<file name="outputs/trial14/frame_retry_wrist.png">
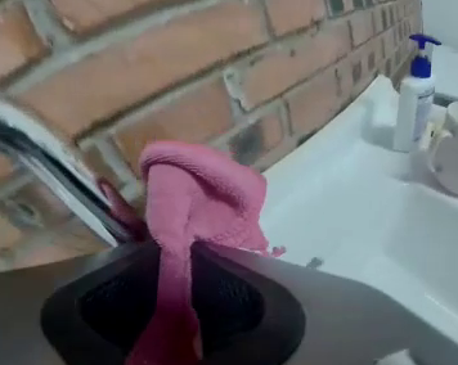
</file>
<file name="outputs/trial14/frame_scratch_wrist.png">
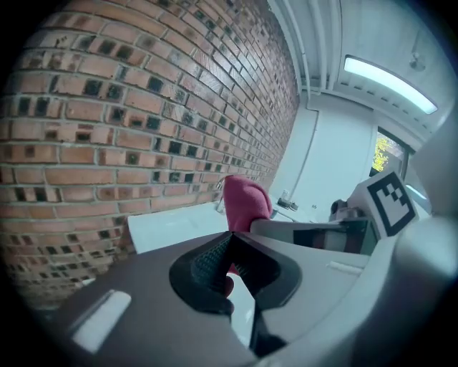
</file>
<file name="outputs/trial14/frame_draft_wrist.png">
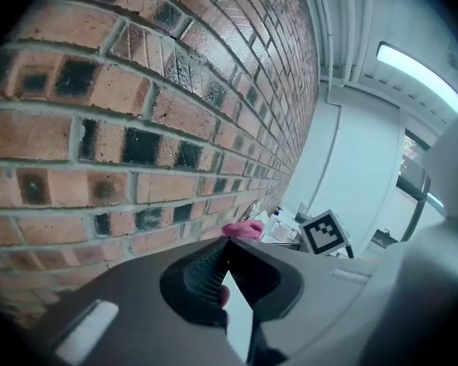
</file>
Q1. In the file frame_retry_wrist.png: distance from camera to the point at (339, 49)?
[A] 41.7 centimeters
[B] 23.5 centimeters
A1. [B]

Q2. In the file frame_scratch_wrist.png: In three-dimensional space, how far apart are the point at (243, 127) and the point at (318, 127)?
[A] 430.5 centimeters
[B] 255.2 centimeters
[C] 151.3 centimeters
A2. [C]

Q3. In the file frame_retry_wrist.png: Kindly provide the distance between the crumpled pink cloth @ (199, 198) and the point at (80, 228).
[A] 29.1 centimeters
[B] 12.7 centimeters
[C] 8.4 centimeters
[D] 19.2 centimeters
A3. [B]

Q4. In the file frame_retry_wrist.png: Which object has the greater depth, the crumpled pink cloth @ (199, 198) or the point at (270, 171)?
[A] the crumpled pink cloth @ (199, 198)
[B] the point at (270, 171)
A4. [B]

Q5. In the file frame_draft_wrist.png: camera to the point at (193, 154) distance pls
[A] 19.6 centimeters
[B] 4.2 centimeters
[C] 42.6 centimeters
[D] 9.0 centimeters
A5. [A]

